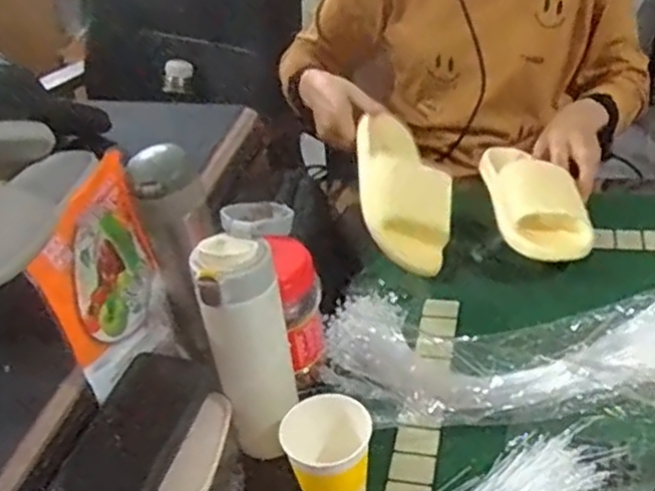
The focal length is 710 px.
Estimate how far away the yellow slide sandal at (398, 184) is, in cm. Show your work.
Edge pixels: (400, 122), (408, 272)
True size: about 18.2 cm
Size in the image = sqrt((408 - 400)^2 + (272 - 122)^2) = 150 px
Distance = focal length * true size / size in the image = 710 * 18.2 / 150 = 86.1 cm
